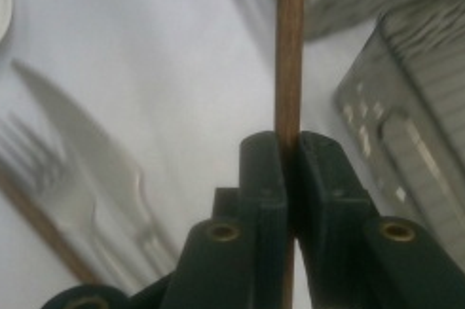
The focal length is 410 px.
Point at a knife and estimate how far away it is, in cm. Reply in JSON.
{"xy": [109, 163], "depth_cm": 21.3}
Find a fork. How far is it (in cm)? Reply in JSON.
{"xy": [48, 177], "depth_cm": 20.8}
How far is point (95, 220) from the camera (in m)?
0.20
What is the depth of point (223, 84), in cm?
23.1
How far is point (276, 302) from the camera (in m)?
0.07
